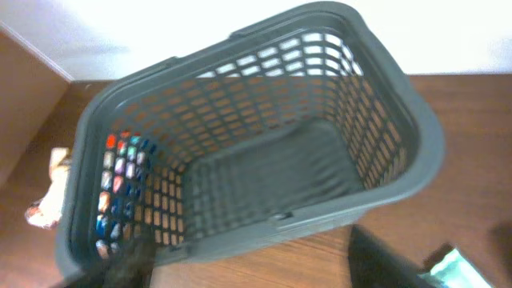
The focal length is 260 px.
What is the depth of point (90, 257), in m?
0.30
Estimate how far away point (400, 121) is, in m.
0.27
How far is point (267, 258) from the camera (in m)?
0.49
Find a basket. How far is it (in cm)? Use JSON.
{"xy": [269, 134], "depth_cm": 59.1}
